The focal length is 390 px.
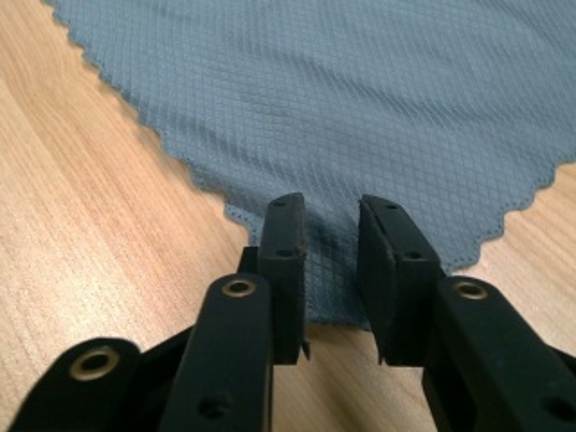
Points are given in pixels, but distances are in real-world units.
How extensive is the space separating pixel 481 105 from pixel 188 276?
0.11 meters

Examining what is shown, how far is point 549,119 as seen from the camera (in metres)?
0.13

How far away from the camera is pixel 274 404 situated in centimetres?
9.9

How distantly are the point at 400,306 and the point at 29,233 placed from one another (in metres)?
0.11

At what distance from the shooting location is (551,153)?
12.6 centimetres

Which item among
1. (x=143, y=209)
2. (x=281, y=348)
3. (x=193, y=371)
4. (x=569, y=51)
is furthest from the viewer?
(x=569, y=51)

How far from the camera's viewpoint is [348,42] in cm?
14.4

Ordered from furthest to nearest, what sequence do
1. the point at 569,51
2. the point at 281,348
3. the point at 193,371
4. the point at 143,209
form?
the point at 569,51 → the point at 143,209 → the point at 281,348 → the point at 193,371

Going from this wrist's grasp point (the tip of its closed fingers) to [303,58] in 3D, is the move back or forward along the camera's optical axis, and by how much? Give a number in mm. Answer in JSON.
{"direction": "forward", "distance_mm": 28}

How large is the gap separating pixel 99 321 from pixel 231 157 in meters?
0.06

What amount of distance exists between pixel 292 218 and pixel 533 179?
0.282 feet

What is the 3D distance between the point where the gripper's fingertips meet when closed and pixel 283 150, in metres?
0.04

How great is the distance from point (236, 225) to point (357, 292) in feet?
0.14

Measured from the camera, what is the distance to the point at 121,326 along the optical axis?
10.7 centimetres

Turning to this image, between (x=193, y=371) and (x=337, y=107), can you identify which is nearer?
(x=193, y=371)

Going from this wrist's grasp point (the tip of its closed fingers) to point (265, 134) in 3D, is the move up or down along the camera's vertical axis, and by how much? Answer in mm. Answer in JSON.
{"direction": "up", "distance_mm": 36}

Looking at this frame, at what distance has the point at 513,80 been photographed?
13.7 centimetres

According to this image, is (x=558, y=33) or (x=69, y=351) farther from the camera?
(x=558, y=33)

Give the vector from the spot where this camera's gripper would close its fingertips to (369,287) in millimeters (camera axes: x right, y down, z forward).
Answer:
(6, 7, -25)

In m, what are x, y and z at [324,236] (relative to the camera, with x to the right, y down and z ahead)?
(0.010, 0.005, 0.102)

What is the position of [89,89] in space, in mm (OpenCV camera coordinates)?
(-69, -44, 138)

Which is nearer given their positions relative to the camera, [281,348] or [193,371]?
[193,371]

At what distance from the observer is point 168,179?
12.4cm

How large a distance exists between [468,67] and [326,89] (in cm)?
5.3

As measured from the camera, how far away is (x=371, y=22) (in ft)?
0.49

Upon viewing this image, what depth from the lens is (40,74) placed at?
0.14 meters

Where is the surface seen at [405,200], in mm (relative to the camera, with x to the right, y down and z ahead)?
(37, -5, 120)
